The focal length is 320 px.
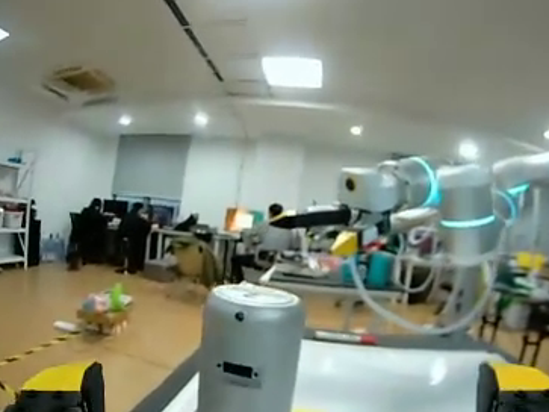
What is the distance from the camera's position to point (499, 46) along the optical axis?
6.236 ft

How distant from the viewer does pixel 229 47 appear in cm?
283.6

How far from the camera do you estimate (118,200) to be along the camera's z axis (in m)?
5.17

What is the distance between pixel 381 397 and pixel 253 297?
0.38m

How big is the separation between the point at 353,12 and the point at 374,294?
2025mm

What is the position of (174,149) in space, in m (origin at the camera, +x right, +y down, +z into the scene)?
(-1.679, -0.966, 5.165)

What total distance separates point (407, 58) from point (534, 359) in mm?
2706

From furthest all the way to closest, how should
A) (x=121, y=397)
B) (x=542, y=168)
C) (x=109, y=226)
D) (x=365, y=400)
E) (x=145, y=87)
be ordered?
(x=109, y=226), (x=145, y=87), (x=121, y=397), (x=542, y=168), (x=365, y=400)

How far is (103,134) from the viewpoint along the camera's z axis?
5167mm

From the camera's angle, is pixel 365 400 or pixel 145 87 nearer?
pixel 365 400

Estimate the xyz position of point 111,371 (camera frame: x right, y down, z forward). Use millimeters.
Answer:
(-1042, 1005, 1619)

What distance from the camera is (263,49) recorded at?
281.6cm

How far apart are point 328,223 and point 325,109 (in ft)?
12.12

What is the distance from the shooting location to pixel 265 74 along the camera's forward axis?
3348 mm

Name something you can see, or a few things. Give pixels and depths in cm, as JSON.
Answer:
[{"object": "probe", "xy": [245, 377], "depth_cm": 12.4}]

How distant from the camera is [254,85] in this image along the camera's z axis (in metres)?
3.66

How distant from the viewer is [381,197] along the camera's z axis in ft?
1.61

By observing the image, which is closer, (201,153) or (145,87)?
(145,87)
